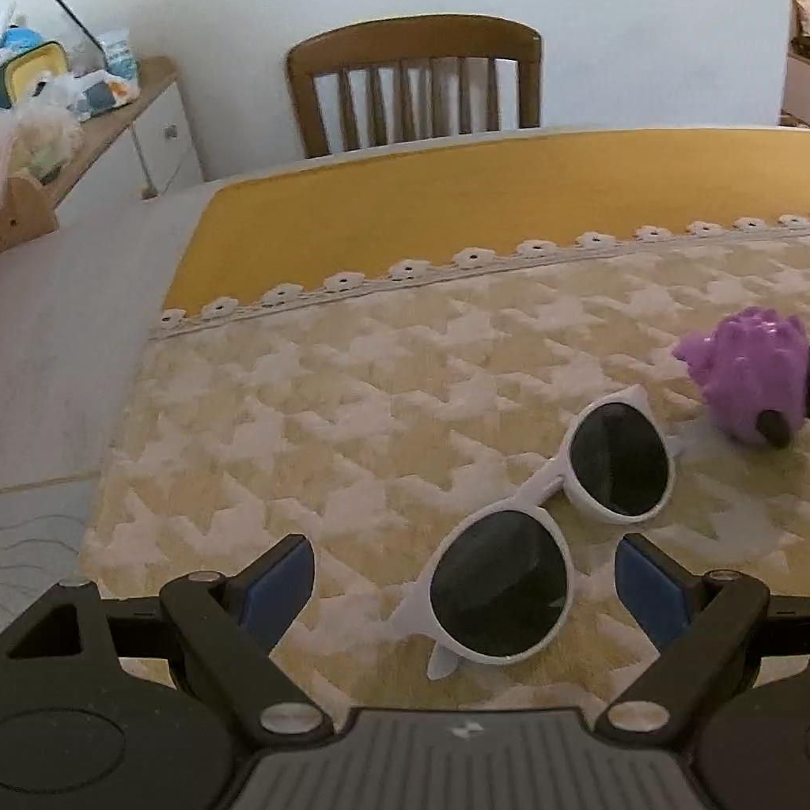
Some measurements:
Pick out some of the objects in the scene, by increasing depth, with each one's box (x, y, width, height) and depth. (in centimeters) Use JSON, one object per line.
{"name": "white cabinet", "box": [55, 83, 148, 143], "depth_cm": 72.2}
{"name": "wooden chair", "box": [286, 14, 256, 144], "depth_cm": 86.5}

